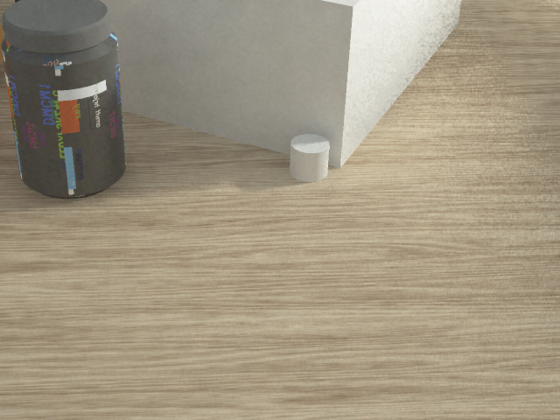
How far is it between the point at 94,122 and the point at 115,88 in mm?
26

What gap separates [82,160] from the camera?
0.590 m

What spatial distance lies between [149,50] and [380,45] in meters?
0.168

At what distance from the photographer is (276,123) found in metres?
0.658

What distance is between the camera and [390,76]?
2.335ft

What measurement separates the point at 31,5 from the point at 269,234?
0.206m

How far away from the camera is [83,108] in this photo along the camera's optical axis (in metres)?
0.571

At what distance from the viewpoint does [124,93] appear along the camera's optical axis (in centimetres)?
70.5

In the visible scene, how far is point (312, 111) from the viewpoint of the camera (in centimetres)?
64.0

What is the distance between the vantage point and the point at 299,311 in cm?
52.2

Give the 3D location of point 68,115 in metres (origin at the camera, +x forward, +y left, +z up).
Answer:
(0.570, 0.130, 0.058)

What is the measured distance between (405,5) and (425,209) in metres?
0.175

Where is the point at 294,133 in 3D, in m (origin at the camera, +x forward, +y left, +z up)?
(0.656, -0.010, 0.054)

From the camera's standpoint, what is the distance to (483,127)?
71.1 cm

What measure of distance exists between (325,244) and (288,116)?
0.383ft

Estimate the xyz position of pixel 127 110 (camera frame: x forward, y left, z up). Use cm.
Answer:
(71.2, 11.8, 7.7)

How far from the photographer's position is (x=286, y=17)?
0.612 metres

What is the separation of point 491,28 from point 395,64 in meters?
0.205
